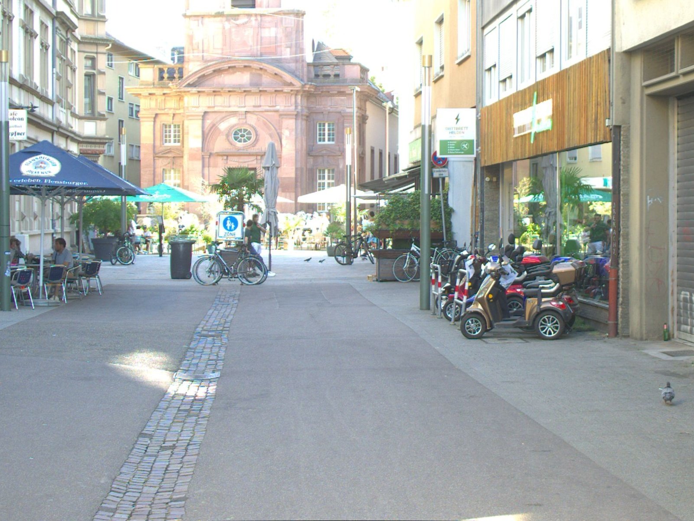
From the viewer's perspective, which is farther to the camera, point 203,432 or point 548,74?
point 548,74

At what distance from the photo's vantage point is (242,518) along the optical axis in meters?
8.13

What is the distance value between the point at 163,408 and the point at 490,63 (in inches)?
808

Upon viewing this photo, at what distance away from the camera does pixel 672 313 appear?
1890cm

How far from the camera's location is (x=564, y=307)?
64.3ft

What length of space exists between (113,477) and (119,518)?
3.88ft

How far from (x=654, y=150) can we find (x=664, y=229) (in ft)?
3.27

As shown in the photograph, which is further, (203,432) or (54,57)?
(54,57)

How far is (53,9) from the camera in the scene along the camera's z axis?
46.1 m

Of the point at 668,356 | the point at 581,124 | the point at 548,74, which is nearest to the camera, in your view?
the point at 668,356

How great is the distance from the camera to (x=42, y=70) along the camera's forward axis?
43666mm

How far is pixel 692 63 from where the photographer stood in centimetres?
1711

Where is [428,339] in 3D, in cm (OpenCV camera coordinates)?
(108, 105, 1975)

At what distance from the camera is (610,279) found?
850 inches

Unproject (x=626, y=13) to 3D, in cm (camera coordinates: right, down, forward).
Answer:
(364, -320, 1940)

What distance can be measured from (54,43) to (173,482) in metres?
38.4

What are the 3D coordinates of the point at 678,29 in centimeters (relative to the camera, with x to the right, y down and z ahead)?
(384, -266, 1726)

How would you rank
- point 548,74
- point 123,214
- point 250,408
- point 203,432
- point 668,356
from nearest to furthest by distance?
point 203,432
point 250,408
point 668,356
point 548,74
point 123,214

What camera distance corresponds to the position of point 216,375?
16.6 meters

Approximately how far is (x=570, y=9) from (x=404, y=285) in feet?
39.8

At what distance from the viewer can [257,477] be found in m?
9.51

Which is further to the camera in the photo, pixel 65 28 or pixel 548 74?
pixel 65 28

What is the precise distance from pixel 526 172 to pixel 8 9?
1453 centimetres
